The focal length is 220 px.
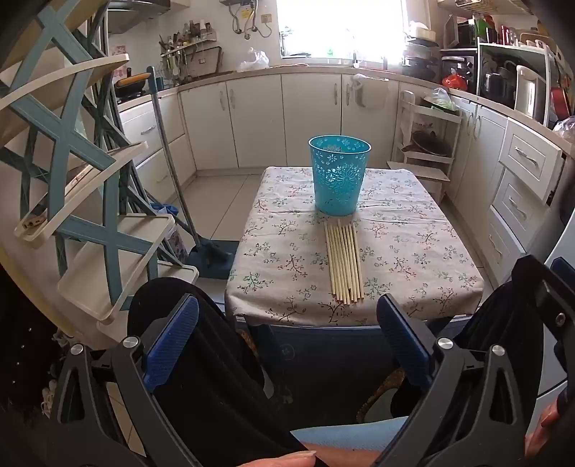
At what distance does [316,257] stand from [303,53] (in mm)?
1837

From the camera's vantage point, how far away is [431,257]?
0.375 meters

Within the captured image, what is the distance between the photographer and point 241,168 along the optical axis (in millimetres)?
1604

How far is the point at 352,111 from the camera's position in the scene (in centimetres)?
120.2

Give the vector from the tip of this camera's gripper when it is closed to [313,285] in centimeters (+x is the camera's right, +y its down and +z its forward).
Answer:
(4.5, 5.0, 22.2)

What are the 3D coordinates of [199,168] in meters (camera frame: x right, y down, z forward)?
(-0.699, -0.527, 1.638)

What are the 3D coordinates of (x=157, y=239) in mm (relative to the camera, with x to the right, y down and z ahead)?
(-236, 10, 356)

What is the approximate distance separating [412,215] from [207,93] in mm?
1444

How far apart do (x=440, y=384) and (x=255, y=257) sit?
14.86 inches

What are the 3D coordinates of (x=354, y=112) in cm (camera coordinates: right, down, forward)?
(43.5, -76.8, 120.3)

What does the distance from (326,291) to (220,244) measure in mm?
833

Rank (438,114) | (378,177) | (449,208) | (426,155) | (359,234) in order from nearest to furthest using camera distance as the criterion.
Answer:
(359,234), (378,177), (438,114), (426,155), (449,208)

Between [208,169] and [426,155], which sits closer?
[426,155]

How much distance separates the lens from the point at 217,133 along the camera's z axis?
1.420 meters

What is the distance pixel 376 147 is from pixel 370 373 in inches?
52.18

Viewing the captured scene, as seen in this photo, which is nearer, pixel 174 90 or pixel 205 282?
pixel 205 282

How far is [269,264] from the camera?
391mm

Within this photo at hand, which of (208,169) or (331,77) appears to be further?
(208,169)

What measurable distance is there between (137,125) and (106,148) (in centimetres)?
81.1

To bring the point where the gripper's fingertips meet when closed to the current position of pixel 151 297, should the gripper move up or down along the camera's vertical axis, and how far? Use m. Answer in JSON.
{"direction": "down", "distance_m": 0.041}

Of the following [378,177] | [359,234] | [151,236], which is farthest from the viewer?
[378,177]

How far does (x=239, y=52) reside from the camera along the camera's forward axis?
1.390 metres

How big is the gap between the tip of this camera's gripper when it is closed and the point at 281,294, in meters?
0.218

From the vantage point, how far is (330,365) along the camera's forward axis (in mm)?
604

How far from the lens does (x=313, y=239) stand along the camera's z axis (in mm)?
443

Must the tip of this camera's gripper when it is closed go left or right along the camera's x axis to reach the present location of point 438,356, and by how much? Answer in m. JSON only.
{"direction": "right", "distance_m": 0.056}

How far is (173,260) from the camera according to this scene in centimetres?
51.2
